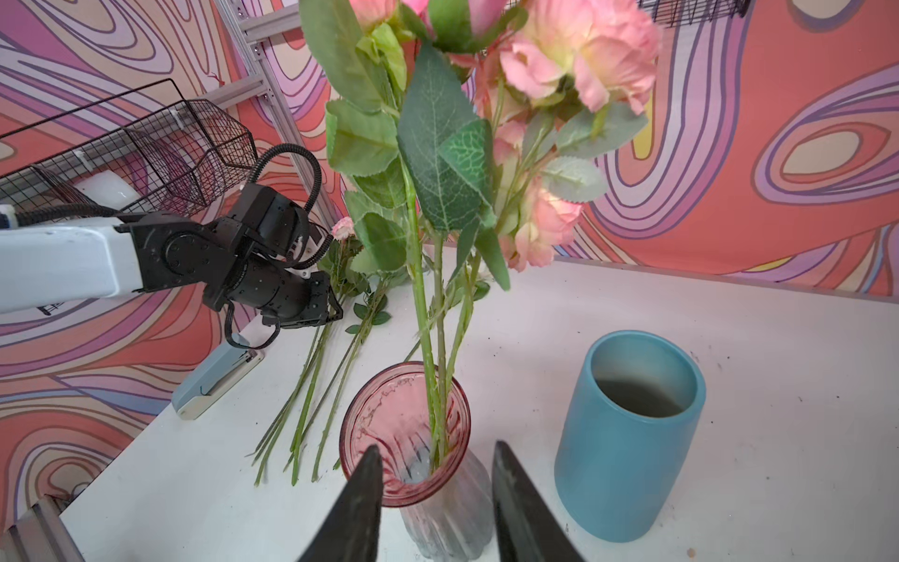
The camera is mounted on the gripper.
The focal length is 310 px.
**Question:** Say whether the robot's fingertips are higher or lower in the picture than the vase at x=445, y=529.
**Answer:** higher

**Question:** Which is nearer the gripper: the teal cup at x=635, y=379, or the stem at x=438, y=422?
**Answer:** the stem

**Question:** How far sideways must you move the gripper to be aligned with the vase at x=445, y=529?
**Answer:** 0.9 cm to the right

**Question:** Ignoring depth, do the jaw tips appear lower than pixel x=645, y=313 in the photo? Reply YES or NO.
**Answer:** YES

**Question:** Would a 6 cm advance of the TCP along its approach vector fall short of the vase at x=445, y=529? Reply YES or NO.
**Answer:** YES

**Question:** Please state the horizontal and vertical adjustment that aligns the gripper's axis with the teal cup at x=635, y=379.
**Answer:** 16.6 cm to the right, 9.8 cm down

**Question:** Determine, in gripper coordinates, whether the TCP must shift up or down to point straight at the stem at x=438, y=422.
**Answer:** down

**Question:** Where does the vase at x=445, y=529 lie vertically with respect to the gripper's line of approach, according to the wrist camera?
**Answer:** 23.9 cm down

